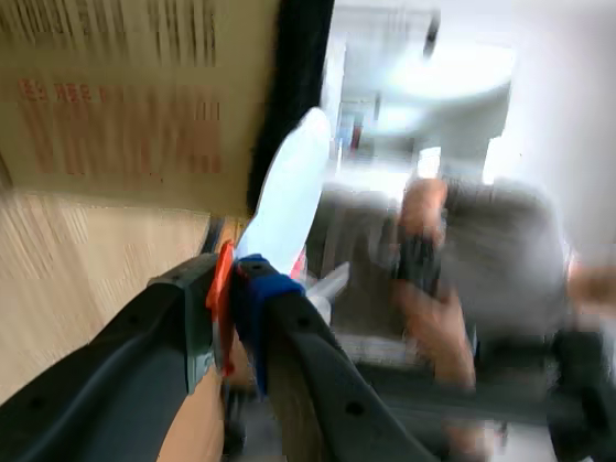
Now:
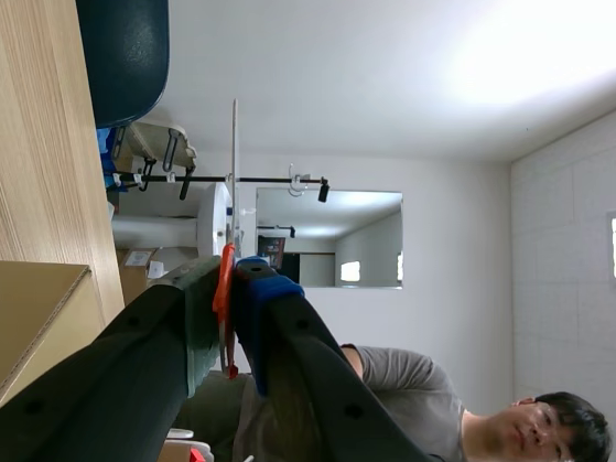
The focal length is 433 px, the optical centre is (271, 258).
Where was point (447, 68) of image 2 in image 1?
out of view
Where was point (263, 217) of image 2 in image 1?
[349, 86]
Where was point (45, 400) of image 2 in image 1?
on the gripper
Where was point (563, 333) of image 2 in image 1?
out of view
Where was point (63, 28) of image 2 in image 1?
out of view
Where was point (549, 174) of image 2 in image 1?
out of view
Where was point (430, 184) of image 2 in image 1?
[554, 51]
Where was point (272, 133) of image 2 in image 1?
out of view
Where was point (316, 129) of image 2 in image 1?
out of view
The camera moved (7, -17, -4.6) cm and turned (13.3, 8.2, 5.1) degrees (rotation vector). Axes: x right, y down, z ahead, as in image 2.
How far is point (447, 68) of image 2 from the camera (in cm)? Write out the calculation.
Match in image 1: out of view, so can't triangulate
Depth by eye ≈ 157.2 cm
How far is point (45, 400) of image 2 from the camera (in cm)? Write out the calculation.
Match in image 1: it moves with the camera, so can't triangulate
Depth by eye ≈ 6.1 cm
